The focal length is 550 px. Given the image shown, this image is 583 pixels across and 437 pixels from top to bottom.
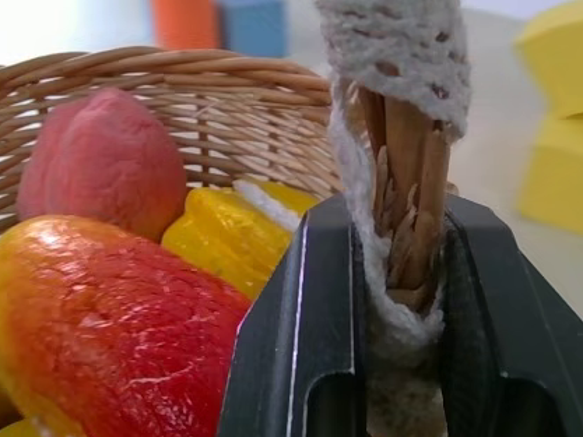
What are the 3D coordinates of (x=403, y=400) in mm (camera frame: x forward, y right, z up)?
(77, 15, -25)

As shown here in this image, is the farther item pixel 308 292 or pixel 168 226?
pixel 168 226

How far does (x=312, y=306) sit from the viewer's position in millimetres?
63

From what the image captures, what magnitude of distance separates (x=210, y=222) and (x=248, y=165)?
0.049 meters

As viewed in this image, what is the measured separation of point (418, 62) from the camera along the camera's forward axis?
62 millimetres

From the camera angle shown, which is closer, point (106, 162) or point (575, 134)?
point (106, 162)

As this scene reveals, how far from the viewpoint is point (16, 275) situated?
0.139m

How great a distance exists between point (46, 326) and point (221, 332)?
0.038 meters

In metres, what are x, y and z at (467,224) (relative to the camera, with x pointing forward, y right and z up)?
(0.071, 0.023, -0.001)

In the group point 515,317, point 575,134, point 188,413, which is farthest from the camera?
point 575,134

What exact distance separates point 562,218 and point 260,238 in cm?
17.2

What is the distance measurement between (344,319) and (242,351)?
0.039 ft

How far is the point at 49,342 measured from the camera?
126mm

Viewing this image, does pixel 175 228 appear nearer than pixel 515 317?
No

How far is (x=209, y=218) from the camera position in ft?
0.646

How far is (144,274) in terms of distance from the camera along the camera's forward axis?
13.9 cm

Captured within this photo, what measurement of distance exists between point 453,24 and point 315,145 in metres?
0.165

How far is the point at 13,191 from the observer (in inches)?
8.57

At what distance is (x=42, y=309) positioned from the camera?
0.131m

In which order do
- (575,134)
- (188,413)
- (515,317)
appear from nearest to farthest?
1. (515,317)
2. (188,413)
3. (575,134)

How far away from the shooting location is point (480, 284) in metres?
0.064

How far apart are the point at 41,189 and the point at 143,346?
101 millimetres

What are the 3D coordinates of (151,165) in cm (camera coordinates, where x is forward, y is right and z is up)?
(20.0, -4.9, 1.9)
